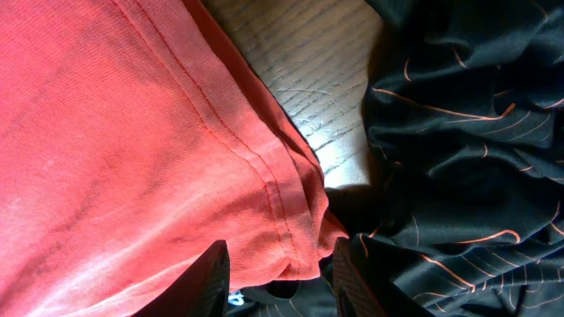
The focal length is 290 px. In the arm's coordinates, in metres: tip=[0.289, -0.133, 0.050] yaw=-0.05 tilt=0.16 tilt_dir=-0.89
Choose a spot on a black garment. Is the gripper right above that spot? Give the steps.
Black garment: at (464, 92)
Going straight down, the gripper lands at: (268, 176)
Gap right in the picture ≈ 0.075 m
Gap up in the picture ≈ 0.044 m
Picture right, in the arm's axes = (cos(yaw), sin(yaw)) = (cos(-0.05), sin(-0.05)) = (0.999, -0.050)
Picture up, in the arm's axes = (-sin(yaw), cos(yaw)) = (0.050, 0.999)
Move = gap right × picture right + gap up × picture up = 0.075 × (0.999, -0.050) + 0.044 × (0.050, 0.999) = (0.077, 0.040) m
Goal = tip + move = (0.289, -0.133) + (0.077, 0.040) = (0.366, -0.093) m
Distance to move = √(0.077² + 0.040²) = 0.087 m
Lined up (within 0.02 m)? 0.087 ≥ 0.02, so no
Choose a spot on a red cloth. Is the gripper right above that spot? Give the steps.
Red cloth: at (159, 164)
Going straight down, the gripper lands at: (268, 176)
Gap right in the picture ≈ -0.051 m
Gap up in the picture ≈ 0.005 m
Picture right, in the arm's axes = (cos(yaw), sin(yaw)) = (cos(-0.05), sin(-0.05)) = (0.999, -0.050)
Picture up, in the arm's axes = (-sin(yaw), cos(yaw)) = (0.050, 0.999)
Move = gap right × picture right + gap up × picture up = -0.051 × (0.999, -0.050) + 0.005 × (0.050, 0.999) = (-0.051, 0.008) m
Goal = tip + move = (0.289, -0.133) + (-0.051, 0.008) = (0.238, -0.125) m
Distance to move = √((-0.051)² + 0.008²) = 0.052 m
Lined up (within 0.02 m)? 0.052 ≥ 0.02, so no
